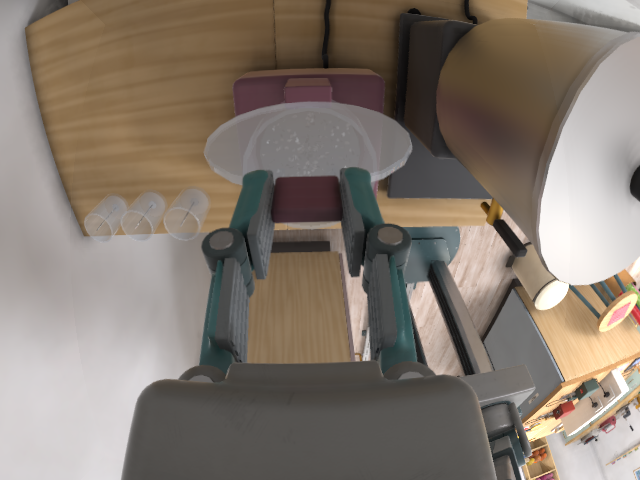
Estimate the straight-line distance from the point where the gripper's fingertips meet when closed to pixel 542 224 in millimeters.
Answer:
123

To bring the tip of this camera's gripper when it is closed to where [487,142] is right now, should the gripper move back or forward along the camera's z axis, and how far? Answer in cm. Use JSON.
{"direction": "forward", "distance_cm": 4.5}

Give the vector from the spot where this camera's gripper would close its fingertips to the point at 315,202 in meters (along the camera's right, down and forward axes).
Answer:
(0.004, -0.002, -0.005)

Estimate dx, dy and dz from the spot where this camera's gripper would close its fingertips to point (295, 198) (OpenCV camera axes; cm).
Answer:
(-0.5, -0.4, -0.3)

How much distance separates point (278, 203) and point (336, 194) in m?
0.025

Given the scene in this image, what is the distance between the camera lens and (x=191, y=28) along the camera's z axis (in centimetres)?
31.2

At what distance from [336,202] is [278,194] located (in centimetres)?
2.5

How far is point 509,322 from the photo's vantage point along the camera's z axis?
181.5 centimetres

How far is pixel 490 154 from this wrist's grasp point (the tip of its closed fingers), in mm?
131

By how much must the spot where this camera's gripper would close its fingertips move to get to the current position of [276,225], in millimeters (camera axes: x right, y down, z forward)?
(-62, -10, 357)

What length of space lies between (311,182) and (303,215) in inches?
0.84

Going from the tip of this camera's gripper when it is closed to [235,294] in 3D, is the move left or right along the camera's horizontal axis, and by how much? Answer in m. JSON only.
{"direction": "left", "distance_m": 0.019}

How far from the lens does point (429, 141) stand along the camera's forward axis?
0.296 meters

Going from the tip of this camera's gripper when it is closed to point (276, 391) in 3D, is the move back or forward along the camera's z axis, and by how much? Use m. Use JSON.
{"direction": "back", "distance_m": 0.082}

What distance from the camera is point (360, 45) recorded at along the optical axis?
0.338 meters

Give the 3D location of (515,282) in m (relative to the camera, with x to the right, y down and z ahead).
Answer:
(1.315, 0.286, 1.850)

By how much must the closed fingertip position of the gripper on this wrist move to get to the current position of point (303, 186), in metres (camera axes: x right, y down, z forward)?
(-0.002, -0.011, 0.004)

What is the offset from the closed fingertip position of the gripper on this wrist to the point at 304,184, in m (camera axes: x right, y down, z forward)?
(-0.001, -0.012, 0.005)

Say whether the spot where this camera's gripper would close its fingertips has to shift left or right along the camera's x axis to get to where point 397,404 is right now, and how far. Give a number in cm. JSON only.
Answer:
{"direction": "right", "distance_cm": 1.9}

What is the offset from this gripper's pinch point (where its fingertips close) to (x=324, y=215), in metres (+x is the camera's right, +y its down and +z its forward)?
(0.007, 0.003, -0.007)
